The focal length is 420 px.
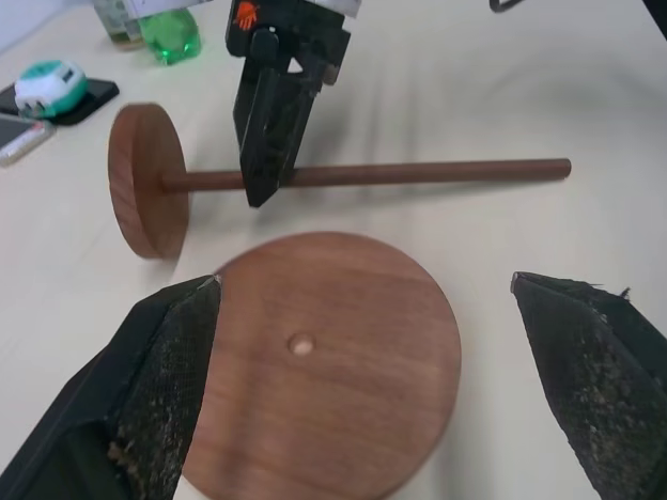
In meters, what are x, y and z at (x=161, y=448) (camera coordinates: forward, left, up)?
(0.067, 0.028, -0.032)

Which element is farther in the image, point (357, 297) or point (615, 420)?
point (357, 297)

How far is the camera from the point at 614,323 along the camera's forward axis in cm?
6.9

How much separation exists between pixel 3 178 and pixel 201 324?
1.364 feet

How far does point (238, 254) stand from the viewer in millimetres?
259

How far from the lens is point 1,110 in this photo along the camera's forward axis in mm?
469

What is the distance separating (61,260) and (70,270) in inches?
0.66

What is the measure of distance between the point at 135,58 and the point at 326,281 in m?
0.47

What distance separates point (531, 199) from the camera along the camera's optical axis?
0.25 metres

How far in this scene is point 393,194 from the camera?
10.68 inches

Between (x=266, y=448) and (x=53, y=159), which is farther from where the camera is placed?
(x=53, y=159)

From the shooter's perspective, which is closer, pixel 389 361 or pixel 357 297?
pixel 389 361

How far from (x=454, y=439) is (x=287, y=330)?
0.287 ft

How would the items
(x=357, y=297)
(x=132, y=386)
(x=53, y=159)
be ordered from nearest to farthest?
1. (x=132, y=386)
2. (x=357, y=297)
3. (x=53, y=159)

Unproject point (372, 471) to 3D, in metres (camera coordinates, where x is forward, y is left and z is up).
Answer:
(0.157, -0.015, -0.083)

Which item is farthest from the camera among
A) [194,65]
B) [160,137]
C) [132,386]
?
[194,65]

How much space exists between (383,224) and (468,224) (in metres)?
0.05

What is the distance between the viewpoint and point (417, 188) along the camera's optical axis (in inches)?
10.67

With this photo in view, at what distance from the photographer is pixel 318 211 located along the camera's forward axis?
0.896ft

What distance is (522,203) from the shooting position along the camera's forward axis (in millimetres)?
245

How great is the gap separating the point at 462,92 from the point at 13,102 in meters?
0.48

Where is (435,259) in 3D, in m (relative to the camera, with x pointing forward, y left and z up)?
(0.230, -0.056, -0.005)

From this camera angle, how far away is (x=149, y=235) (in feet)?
0.74
